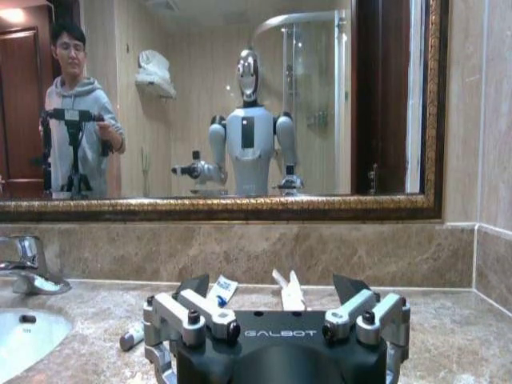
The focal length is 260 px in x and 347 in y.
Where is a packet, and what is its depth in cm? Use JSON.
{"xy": [289, 292], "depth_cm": 58.4}
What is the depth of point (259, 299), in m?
0.628
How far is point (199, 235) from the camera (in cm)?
70.8
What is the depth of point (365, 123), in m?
1.685
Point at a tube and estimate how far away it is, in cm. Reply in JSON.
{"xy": [226, 289], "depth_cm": 65.6}
